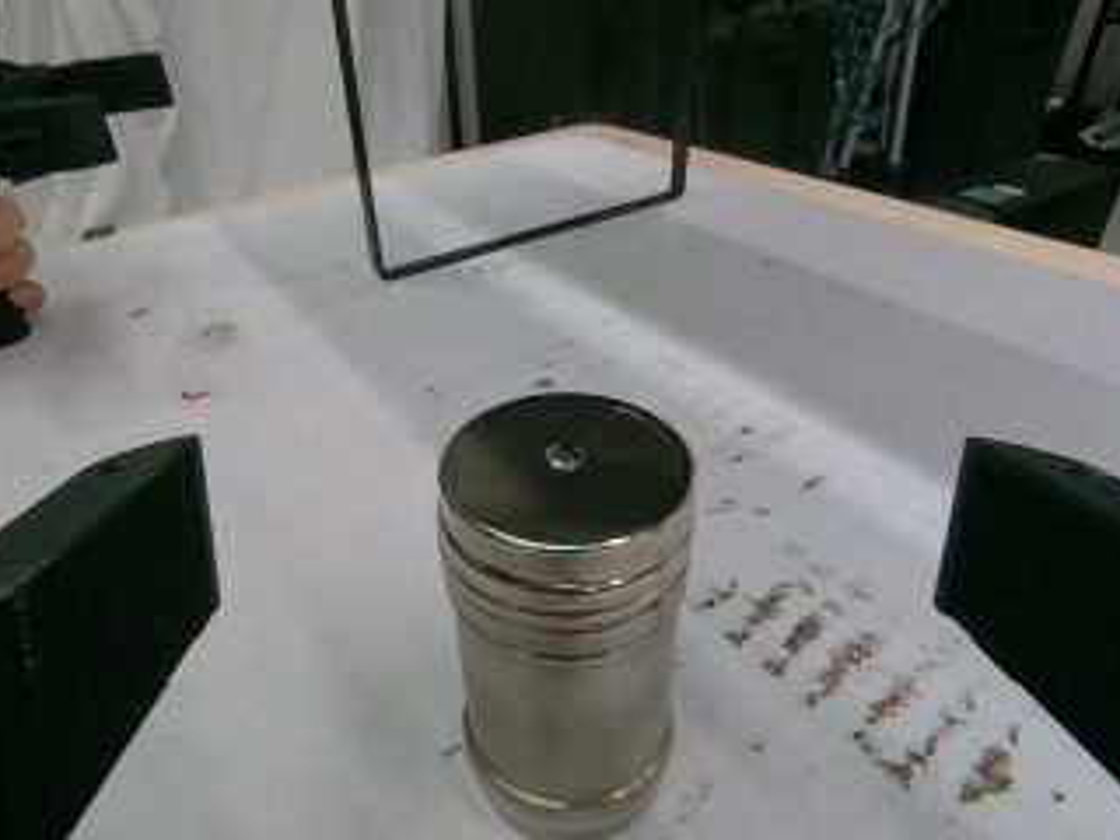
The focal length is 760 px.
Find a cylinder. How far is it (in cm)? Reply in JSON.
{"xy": [565, 607], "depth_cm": 10.7}
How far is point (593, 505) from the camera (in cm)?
10.9
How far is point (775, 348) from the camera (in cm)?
30.2
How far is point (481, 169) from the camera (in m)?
0.535
